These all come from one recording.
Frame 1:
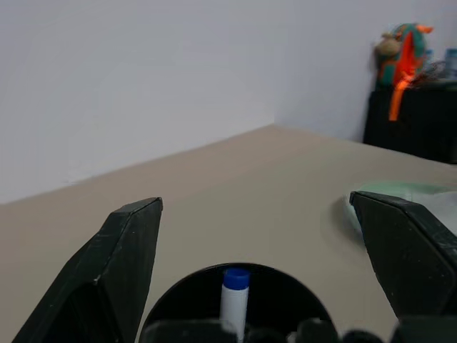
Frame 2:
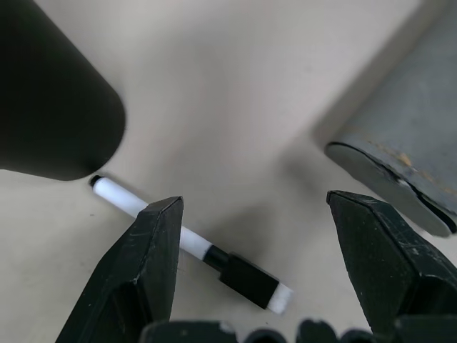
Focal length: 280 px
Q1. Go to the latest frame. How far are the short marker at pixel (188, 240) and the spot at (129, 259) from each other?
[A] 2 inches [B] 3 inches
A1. B

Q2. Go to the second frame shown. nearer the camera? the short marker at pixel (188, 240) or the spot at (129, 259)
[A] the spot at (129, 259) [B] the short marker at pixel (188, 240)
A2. A

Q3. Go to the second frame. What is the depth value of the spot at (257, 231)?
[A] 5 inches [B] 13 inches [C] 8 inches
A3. A

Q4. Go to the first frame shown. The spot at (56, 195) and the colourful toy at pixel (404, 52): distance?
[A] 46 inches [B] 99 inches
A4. A

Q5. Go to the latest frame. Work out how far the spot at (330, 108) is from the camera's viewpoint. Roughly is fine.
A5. 6 inches

